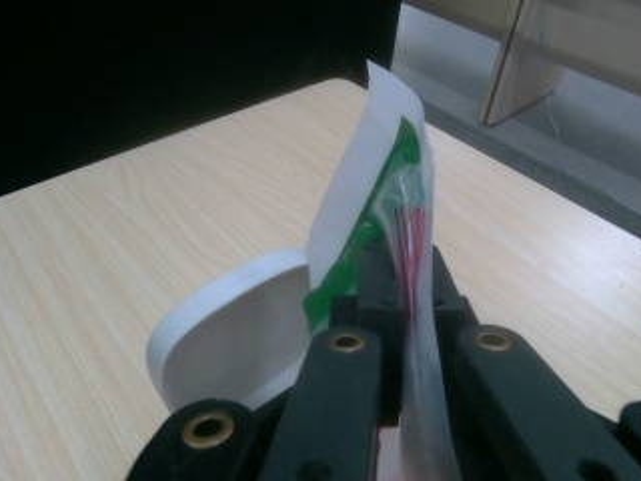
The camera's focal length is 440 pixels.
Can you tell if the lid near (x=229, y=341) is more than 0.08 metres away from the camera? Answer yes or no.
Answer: Yes
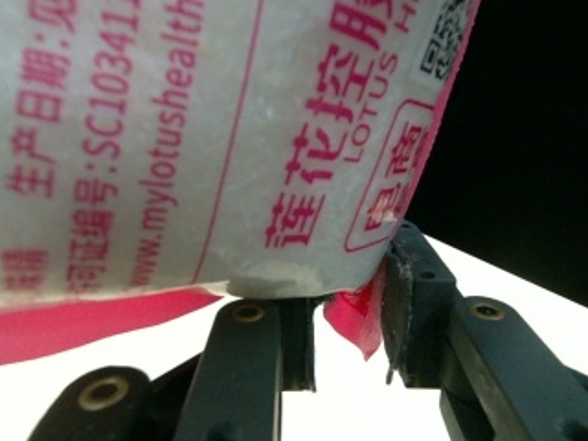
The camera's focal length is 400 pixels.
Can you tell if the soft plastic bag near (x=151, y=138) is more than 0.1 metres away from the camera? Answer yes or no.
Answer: No
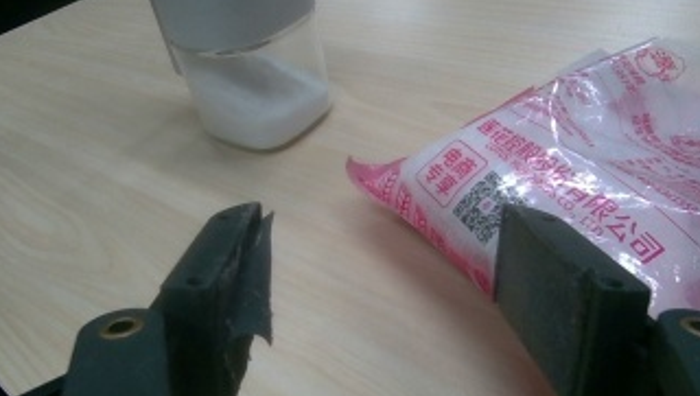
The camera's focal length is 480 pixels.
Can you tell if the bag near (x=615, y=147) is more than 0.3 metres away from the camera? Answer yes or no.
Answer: No
